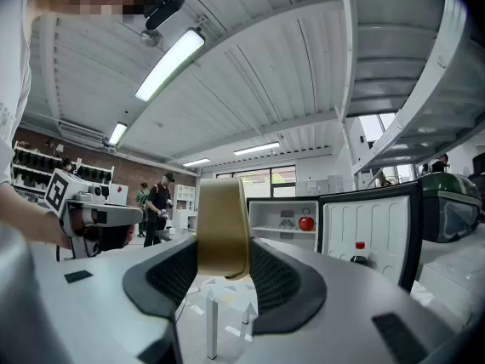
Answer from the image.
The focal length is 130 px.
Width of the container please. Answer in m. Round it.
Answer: About 0.04 m
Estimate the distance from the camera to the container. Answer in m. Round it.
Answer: About 0.10 m
